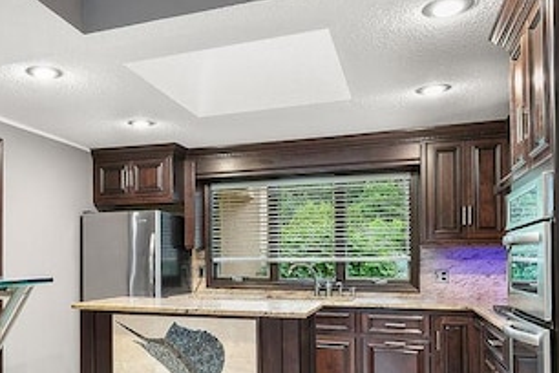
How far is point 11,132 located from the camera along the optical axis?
3.89 metres

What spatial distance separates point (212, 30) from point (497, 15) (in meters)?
1.21

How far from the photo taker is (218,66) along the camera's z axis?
3675 millimetres

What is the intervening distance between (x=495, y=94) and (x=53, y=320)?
3.62m

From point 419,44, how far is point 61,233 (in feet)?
10.3

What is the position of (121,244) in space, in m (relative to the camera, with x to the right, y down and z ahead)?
(-1.38, 0.50, 4.53)

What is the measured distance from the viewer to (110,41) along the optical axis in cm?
227

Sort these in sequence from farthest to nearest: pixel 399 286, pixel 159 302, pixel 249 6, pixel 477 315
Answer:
pixel 399 286 → pixel 477 315 → pixel 159 302 → pixel 249 6

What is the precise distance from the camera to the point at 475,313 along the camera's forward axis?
402cm

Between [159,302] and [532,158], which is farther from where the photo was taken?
[159,302]

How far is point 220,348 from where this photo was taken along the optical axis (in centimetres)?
288

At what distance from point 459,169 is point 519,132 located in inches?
81.7

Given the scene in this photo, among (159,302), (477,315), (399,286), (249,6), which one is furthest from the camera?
(399,286)

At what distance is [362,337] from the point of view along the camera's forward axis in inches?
168

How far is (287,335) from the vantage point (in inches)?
111

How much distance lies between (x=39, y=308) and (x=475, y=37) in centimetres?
341

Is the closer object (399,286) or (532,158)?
(532,158)

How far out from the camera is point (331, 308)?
171 inches

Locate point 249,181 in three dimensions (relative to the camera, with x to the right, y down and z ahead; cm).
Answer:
(-31, -3, 514)

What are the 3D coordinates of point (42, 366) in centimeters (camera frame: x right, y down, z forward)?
(-192, 146, 397)

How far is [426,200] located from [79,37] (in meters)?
3.17

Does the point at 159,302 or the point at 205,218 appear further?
the point at 205,218

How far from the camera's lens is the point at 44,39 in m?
2.19
